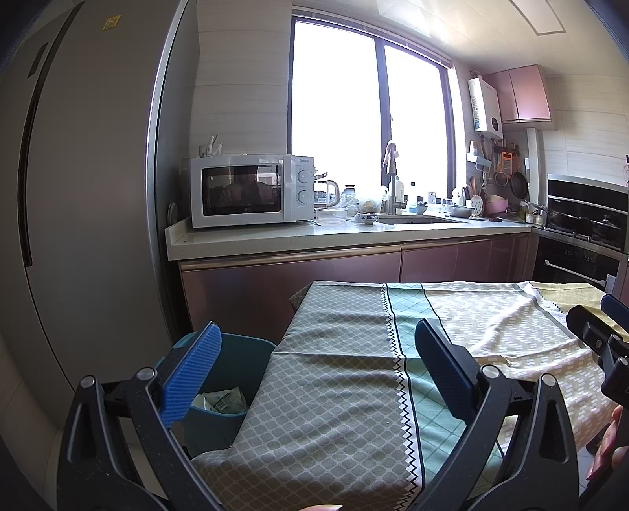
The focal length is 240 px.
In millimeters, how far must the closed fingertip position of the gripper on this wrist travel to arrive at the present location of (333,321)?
271

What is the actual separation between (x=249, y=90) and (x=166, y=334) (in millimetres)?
1160

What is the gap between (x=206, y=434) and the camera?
0.841 ft

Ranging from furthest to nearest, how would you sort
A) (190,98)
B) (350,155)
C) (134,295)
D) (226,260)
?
(350,155) > (190,98) > (226,260) > (134,295)

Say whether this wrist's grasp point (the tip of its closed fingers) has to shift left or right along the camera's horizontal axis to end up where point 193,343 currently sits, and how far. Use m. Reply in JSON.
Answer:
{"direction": "left", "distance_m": 0.051}

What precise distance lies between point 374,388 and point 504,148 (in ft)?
8.225

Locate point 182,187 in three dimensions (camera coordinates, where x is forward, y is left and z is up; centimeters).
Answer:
(85.1, 54.7, 27.0)

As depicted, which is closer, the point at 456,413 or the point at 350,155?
the point at 456,413

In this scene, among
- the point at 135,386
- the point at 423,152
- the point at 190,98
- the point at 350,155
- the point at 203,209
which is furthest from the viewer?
the point at 423,152

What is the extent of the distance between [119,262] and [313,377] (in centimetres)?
51.9

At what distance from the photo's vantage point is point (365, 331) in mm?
356

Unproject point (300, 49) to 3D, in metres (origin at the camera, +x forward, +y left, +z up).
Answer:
(1.123, 0.105, 1.294)

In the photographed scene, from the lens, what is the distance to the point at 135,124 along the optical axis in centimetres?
38.0

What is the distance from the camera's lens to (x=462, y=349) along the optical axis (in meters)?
0.079

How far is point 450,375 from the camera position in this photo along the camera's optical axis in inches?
2.83

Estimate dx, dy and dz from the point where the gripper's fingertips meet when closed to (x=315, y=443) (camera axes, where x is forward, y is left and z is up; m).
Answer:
(0.037, 0.001, -0.134)

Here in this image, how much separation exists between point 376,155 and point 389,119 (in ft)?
0.992

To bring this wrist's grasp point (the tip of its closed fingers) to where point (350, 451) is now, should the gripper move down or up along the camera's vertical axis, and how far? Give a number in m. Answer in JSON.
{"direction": "down", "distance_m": 0.138}

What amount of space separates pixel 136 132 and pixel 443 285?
0.803 m

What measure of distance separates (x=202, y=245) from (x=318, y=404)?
1.694 feet

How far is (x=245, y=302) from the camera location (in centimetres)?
67.0

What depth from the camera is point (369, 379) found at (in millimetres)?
251

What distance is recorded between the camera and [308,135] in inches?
50.86

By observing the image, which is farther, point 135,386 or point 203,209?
point 203,209

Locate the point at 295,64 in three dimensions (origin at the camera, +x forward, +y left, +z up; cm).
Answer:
(114.8, 13.1, 116.0)

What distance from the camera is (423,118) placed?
1.556 metres

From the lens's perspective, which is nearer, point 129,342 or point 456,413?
point 456,413
